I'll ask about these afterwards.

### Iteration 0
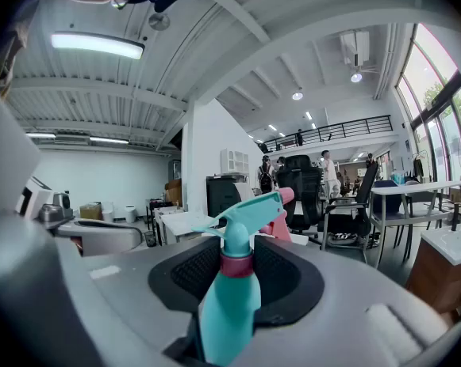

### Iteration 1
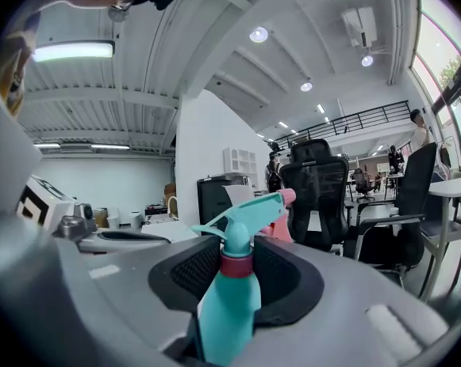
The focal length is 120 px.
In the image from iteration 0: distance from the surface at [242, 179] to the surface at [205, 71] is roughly 5.9 ft
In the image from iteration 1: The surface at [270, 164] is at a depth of 7.6 ft.
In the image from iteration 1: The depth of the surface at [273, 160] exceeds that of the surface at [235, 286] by 7.2 ft.
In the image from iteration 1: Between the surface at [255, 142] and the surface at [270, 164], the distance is 5.7 ft.
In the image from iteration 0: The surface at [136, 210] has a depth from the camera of 12.8 ft.
